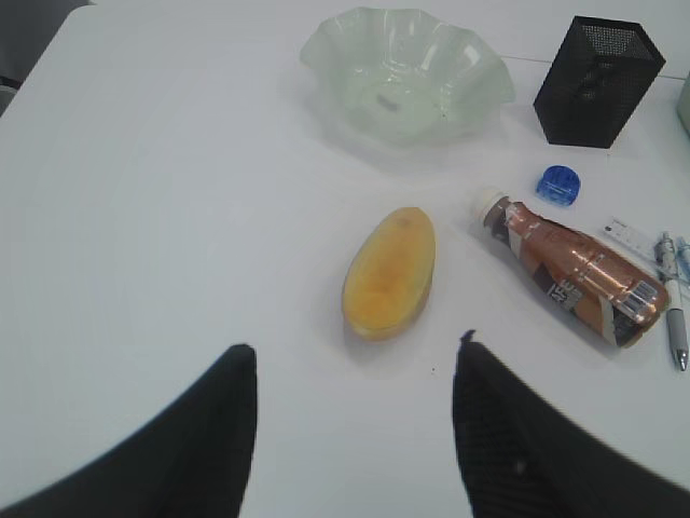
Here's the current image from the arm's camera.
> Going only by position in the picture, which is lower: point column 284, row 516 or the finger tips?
point column 284, row 516
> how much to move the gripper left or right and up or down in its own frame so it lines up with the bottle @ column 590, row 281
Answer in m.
right by 0.179 / down by 0.099
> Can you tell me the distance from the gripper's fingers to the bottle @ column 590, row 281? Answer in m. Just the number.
0.333
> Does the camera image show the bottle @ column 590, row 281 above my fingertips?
yes
